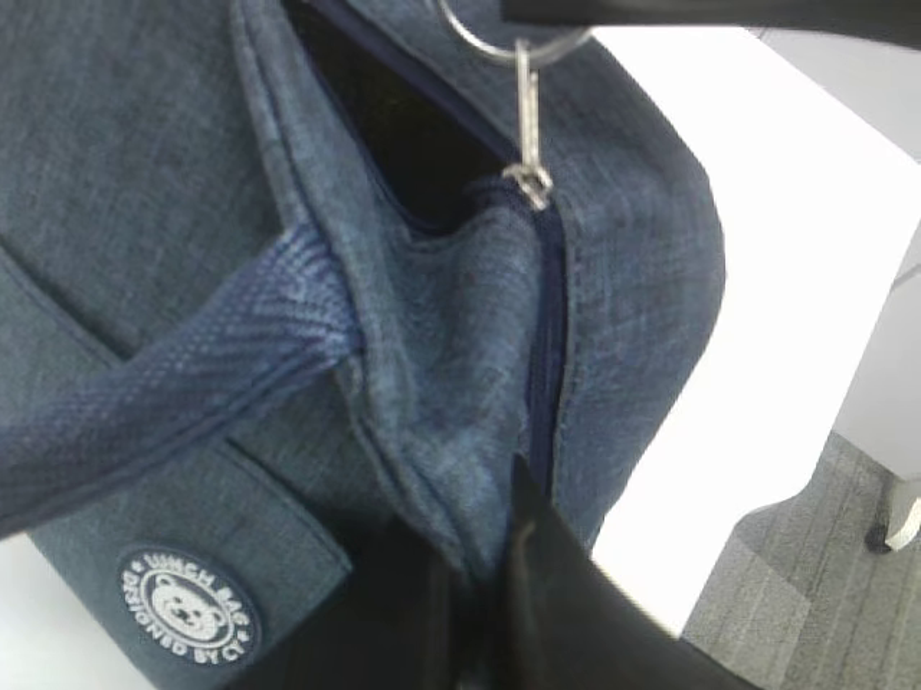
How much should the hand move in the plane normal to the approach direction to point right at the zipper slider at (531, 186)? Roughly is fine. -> right by 9 mm and up by 55 mm
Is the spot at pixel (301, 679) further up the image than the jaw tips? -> no
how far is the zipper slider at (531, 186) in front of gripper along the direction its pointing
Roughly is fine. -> 17 mm
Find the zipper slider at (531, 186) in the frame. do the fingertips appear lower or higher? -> lower
